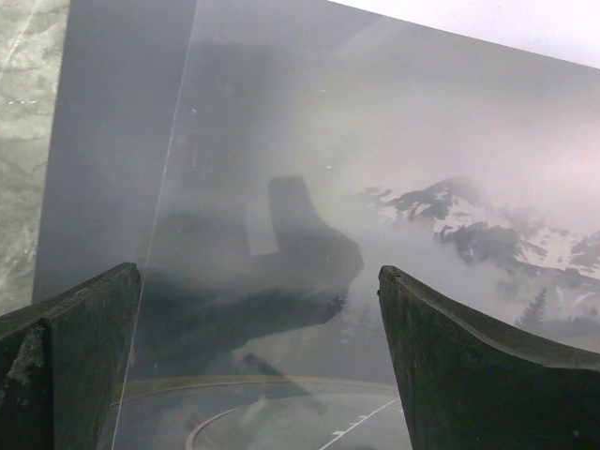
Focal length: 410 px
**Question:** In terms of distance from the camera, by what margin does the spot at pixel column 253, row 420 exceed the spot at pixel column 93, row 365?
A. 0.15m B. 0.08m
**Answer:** B

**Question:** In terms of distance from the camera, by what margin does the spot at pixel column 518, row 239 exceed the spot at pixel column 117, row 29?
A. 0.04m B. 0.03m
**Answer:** B

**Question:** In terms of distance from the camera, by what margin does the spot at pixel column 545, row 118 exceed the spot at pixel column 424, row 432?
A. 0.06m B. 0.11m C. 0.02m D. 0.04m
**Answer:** A

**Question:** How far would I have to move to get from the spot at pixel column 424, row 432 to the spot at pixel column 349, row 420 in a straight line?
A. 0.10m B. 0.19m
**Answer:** A

